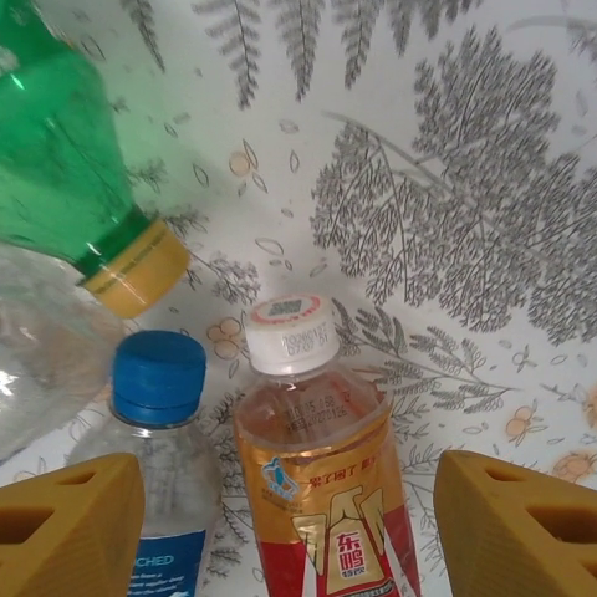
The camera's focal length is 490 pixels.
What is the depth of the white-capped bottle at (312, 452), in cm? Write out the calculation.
Actual span ≈ 5.1 cm
Opposite edges: (243, 464), (392, 439)
Span in pixels = √((392 - 243)² + (464 - 439)²) = 151 px
Distance from the camera = focal length · actual span / span in pixels = 490 · 5.1 / 151 = 16.5 cm
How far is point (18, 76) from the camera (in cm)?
10.9
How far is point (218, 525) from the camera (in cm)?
22.6
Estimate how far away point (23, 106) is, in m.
0.111
